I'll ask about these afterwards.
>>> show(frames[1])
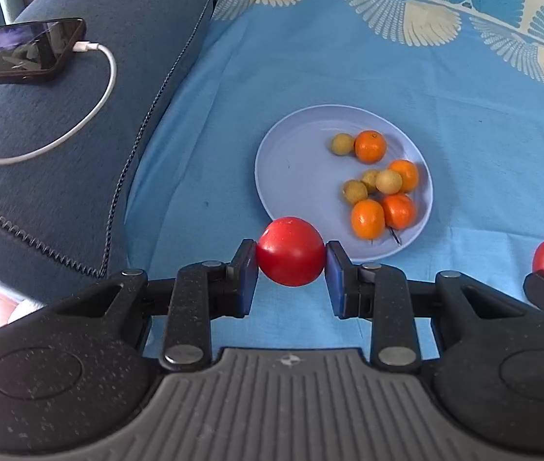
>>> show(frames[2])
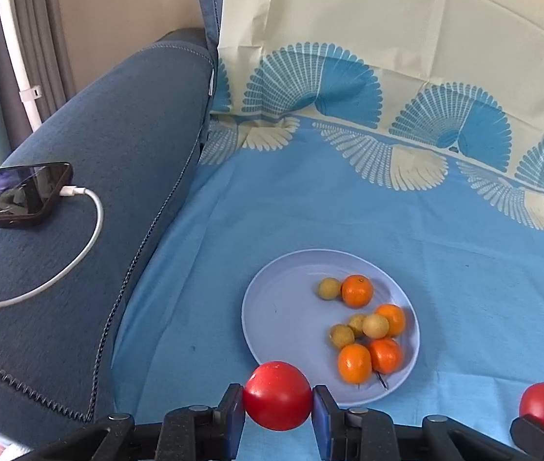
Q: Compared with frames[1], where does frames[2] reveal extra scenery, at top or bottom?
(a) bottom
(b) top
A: (b) top
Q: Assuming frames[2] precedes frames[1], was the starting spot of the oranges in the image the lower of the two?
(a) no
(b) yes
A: (b) yes
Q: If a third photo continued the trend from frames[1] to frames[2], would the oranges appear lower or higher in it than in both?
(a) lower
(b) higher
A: (a) lower
